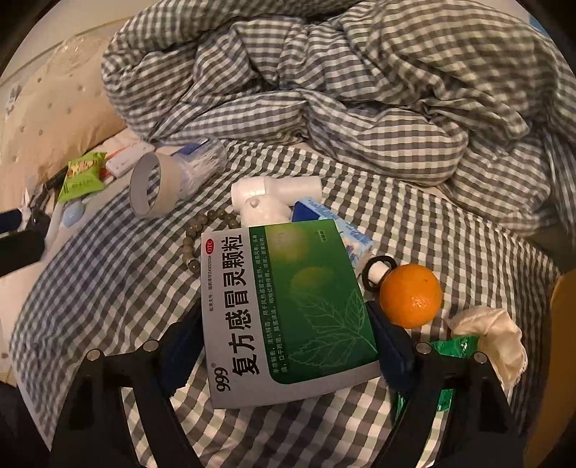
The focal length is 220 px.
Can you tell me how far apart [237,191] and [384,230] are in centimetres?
16.8

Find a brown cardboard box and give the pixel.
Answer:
[561,360]

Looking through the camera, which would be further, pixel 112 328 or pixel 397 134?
pixel 397 134

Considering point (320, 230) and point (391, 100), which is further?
point (391, 100)

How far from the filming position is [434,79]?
0.577 feet

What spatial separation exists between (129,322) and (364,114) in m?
0.398

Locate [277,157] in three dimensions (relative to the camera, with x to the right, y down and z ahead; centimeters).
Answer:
(-1.6, -12.6, 31.5)

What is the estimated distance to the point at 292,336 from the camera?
0.089 m

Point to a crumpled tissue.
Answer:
[493, 338]

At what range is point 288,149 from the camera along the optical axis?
0.314 meters

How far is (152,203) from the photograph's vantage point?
27.1 centimetres

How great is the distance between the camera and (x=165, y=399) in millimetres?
48

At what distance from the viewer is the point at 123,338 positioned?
152mm

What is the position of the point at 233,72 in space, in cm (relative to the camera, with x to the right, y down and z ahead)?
(-9.5, -29.2, 29.3)

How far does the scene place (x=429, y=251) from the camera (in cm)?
21.4

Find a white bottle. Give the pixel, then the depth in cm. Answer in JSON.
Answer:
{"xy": [277, 190], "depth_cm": 23.4}

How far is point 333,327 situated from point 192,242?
18.4cm

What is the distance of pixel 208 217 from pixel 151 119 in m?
0.260

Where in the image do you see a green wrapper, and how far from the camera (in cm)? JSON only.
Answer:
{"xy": [453, 345], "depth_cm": 12.7}

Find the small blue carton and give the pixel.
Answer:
(342, 231)

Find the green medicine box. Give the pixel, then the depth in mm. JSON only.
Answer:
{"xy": [288, 309], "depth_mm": 95}

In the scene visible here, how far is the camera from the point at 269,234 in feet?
0.383

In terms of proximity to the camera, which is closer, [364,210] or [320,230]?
[320,230]
